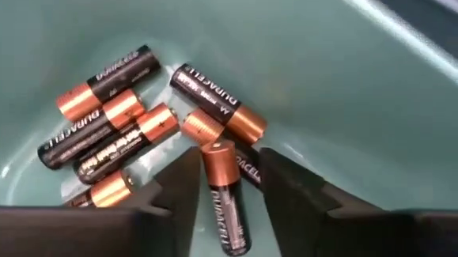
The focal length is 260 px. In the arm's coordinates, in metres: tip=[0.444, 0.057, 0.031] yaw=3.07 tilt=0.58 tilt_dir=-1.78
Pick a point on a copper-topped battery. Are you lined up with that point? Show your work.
Copper-topped battery: at (221, 198)
Going straight down, the gripper lands at: (230, 162)
Offset right in the picture ≈ -0.006 m
Offset up in the picture ≈ -0.014 m
Picture right, in the arm's axes = (cos(yaw), sin(yaw)) = (cos(3.07), sin(3.07)) = (-0.997, 0.072)
Picture up, in the arm's axes = (-sin(yaw), cos(yaw)) = (-0.072, -0.997)
Move = offset right × picture right + offset up × picture up = -0.006 × (-0.997, 0.072) + (-0.014) × (-0.072, -0.997) = (0.007, 0.014) m
Goal = tip + move = (0.444, 0.057) + (0.007, 0.014) = (0.451, 0.071) m
Length of the move = √(0.007² + 0.014²) = 0.016 m
Lined up (within 0.02 m)? 0.016 < 0.02, so yes
